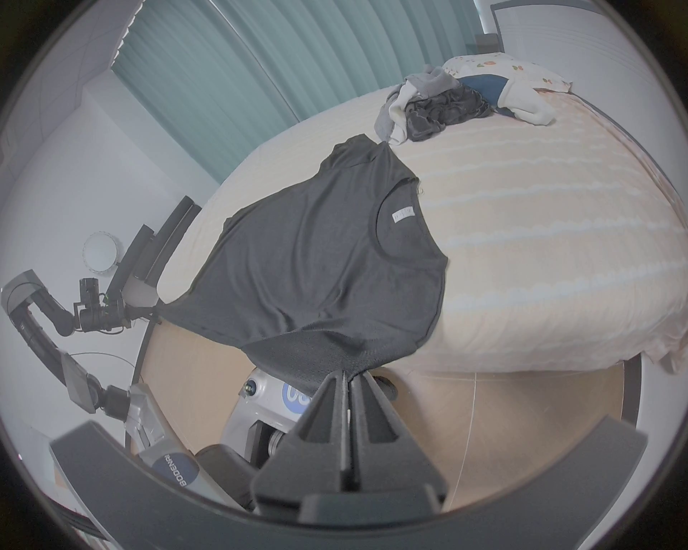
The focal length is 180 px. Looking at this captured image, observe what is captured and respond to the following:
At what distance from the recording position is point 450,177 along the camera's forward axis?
10.22 inches

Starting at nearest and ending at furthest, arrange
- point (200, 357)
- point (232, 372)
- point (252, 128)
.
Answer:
point (232, 372), point (200, 357), point (252, 128)

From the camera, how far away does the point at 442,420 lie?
40.3cm

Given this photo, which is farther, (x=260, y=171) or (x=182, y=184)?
(x=182, y=184)

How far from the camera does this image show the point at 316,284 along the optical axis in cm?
25.8

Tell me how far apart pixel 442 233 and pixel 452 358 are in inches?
6.41

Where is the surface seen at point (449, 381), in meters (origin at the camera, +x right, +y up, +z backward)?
(0.306, -0.306, -0.450)

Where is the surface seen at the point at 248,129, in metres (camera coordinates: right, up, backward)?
(-0.959, 1.472, -1.445)

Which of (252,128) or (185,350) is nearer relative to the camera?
(185,350)

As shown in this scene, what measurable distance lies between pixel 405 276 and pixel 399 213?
0.11 meters

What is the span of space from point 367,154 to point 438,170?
179mm

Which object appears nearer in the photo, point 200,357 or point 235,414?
point 235,414

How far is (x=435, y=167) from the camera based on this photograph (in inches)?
11.24

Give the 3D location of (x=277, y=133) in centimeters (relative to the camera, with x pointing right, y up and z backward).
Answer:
(-64.2, 138.2, -147.8)

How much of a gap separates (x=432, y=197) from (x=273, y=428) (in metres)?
0.63

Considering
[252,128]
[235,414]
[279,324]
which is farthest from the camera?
[252,128]

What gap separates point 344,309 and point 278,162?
2.609 feet

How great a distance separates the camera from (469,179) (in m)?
0.24

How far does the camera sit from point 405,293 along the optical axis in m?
0.20

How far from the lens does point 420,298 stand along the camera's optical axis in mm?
189

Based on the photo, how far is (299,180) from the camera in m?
0.50

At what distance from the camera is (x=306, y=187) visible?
0.43 m

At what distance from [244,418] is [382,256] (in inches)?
21.42
